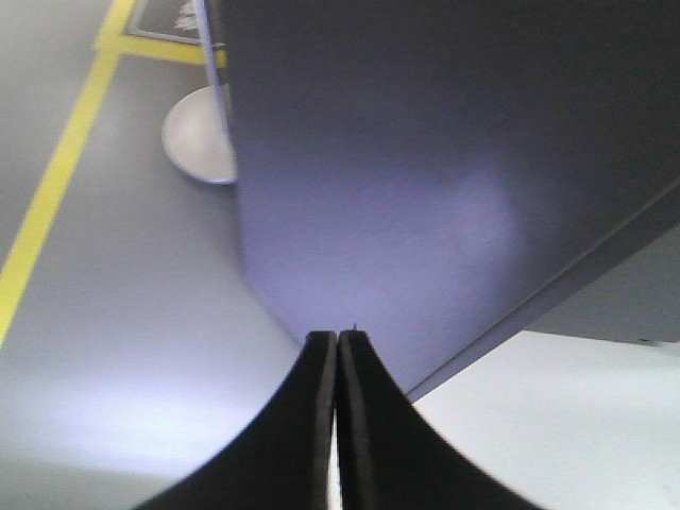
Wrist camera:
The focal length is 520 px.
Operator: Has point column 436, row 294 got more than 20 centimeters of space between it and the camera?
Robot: yes
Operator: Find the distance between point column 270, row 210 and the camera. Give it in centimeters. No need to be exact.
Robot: Roughly 70 centimeters.
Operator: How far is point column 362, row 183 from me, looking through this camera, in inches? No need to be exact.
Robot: That's 19 inches.
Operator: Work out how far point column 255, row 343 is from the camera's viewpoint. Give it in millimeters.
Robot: Around 1027 millimeters.
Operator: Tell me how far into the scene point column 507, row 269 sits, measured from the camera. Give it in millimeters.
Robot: Its depth is about 411 millimeters.
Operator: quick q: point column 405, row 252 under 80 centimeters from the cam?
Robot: yes
